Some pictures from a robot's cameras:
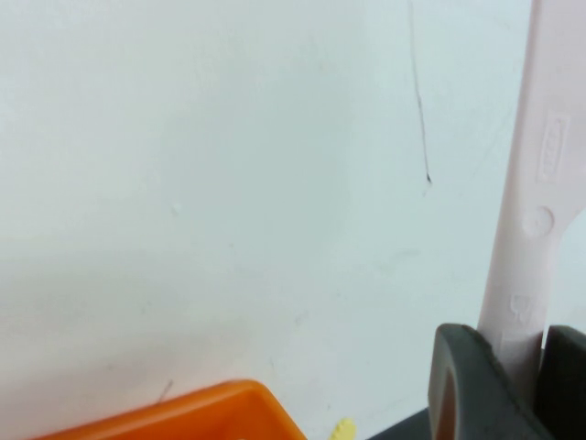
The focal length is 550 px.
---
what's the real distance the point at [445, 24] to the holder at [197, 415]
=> ~18.3 cm
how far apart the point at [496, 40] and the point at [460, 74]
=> ~2.2 cm
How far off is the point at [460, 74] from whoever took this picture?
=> ~23.0 cm
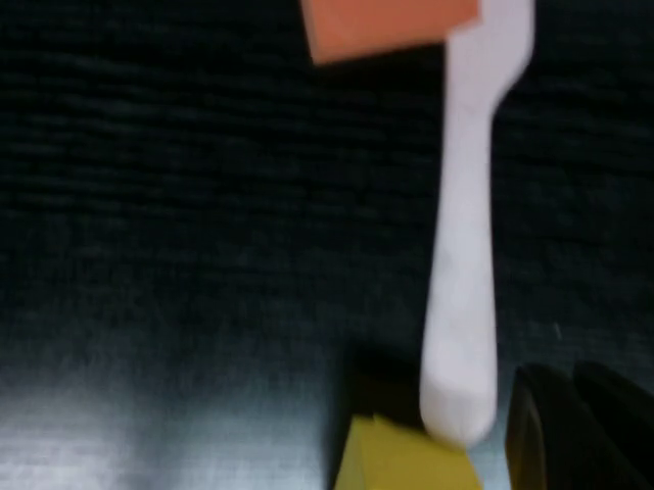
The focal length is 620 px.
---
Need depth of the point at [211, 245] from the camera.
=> ~17.7 cm
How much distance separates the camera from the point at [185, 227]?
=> ~17.6 cm
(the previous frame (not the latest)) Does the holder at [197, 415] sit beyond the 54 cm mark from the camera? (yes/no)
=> No
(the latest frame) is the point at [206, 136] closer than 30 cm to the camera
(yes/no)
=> Yes
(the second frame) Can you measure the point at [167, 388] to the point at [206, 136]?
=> ~7.4 cm
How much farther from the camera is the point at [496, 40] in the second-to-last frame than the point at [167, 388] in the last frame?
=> 5.2 cm
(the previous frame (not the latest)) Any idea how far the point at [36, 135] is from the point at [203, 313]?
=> ~9.5 cm
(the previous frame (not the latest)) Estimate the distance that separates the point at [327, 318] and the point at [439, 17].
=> ~14.4 cm
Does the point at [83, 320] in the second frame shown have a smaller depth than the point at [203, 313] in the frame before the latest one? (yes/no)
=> Yes
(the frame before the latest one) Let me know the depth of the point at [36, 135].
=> ~14.0 cm
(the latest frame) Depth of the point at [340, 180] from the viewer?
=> ~17.8 cm
